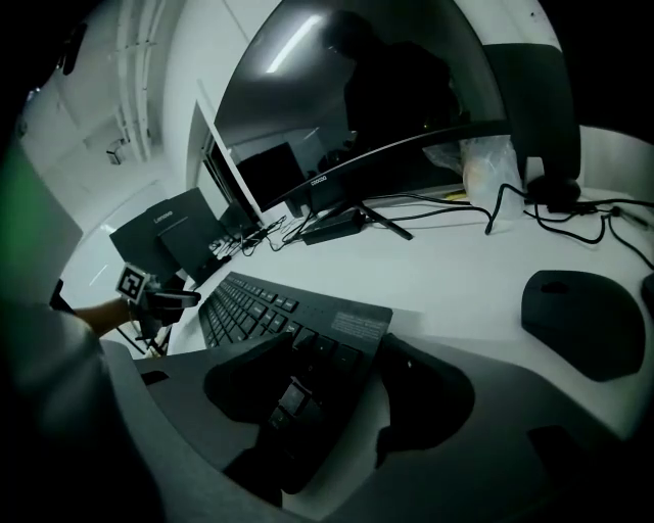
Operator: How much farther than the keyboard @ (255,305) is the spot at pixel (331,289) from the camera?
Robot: approximately 1.7 in
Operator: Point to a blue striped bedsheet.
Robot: I'd need a view that shows the blue striped bedsheet, and this one doesn't.
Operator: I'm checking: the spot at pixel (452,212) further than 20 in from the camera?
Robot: no
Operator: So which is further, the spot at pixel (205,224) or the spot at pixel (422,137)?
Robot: the spot at pixel (205,224)
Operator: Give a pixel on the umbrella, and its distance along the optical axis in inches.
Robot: I can't spot any umbrella.
